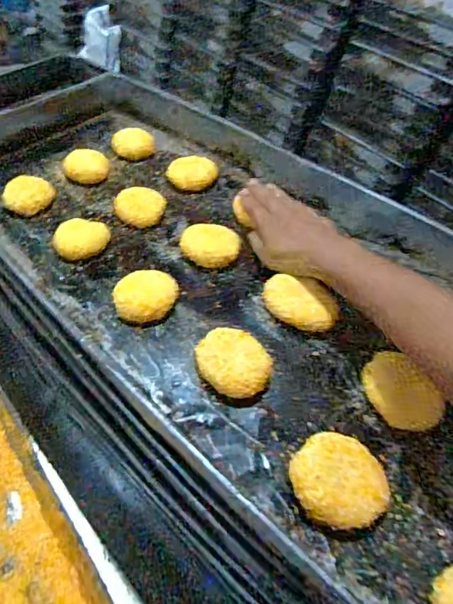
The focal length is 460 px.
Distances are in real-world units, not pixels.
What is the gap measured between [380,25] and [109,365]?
4.527 ft

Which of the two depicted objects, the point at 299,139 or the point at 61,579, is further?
the point at 299,139

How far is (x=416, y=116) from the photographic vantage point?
1406 millimetres

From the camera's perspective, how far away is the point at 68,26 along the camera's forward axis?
2.19 metres

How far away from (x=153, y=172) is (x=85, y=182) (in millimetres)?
104

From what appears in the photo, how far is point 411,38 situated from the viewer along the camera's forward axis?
1.30 meters

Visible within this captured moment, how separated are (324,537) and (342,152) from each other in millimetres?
1425

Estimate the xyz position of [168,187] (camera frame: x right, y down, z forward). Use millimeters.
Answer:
(-85, -164, 621)

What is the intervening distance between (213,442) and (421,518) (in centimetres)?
16.5

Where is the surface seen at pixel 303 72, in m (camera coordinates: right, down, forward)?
(0.261, -0.821, 1.586)

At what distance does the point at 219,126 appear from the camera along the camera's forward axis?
661mm

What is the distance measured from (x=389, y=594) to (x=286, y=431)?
0.12m

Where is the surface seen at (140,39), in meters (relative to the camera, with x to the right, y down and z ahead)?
(-0.389, -1.198, 1.888)

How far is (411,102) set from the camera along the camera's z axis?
1.40m

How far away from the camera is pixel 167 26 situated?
5.948ft

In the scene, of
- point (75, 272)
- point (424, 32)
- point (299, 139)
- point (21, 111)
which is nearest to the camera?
point (75, 272)

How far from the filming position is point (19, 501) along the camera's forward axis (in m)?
0.52

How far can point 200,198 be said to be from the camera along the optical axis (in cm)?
61.4

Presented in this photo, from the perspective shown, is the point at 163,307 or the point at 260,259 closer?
the point at 163,307

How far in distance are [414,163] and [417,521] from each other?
1.26 meters

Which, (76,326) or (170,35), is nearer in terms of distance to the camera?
(76,326)

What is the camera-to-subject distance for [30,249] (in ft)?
1.71

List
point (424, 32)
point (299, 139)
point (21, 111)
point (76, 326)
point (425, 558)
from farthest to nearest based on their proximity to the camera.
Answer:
point (299, 139) → point (424, 32) → point (21, 111) → point (76, 326) → point (425, 558)
